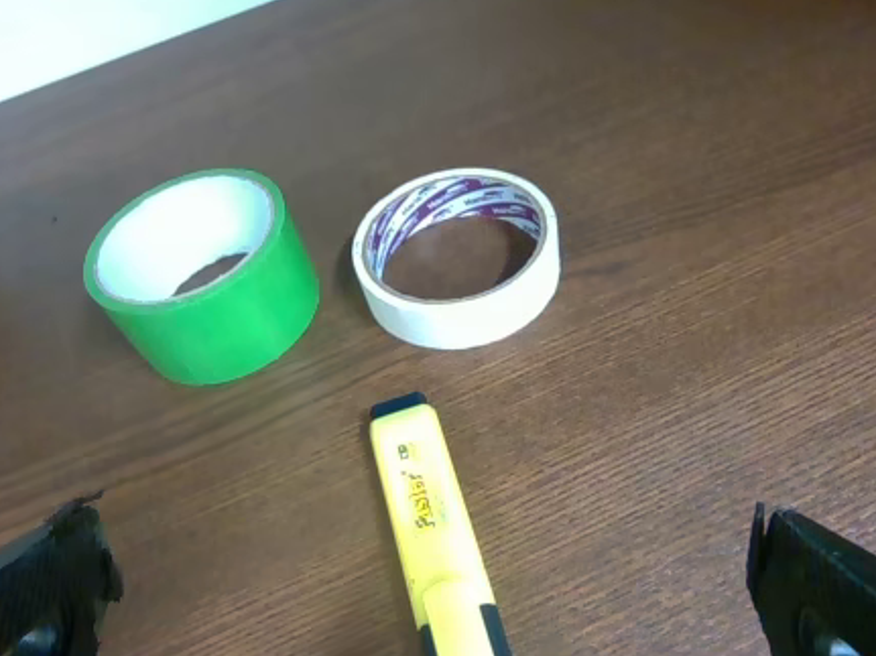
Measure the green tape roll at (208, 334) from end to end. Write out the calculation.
True size ≈ 8.0 cm
Opposite edges: (116, 323), (294, 234)
Size in the image = √((294 − 116)² + (323 − 234)²) = 199 px
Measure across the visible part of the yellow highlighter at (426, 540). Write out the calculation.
True size ≈ 2.4 cm
Opposite edges: (399, 549), (470, 527)
Size in the image = √((470 − 399)² + (549 − 527)²) = 74 px
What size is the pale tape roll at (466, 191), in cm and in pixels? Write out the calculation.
True size ≈ 8.5 cm
Opposite edges: (357, 273), (558, 244)
Size in the image = √((558 − 357)² + (273 − 244)²) = 203 px
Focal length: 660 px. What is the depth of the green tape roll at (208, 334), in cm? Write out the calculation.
Depth = focal length × true size / size in the image = 660 × 8.0 / 199 = 26.5 cm
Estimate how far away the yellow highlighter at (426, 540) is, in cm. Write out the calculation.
Depth = focal length × true size / size in the image = 660 × 2.4 / 74 = 21.4 cm
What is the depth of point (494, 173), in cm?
31.0
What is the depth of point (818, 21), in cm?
39.3
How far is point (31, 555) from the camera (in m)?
0.077
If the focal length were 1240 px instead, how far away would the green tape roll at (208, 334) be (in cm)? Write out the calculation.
Depth = focal length × true size / size in the image = 1240 × 8.0 / 199 = 49.8 cm
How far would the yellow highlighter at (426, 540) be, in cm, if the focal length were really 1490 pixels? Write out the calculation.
Depth = focal length × true size / size in the image = 1490 × 2.4 / 74 = 48.3 cm
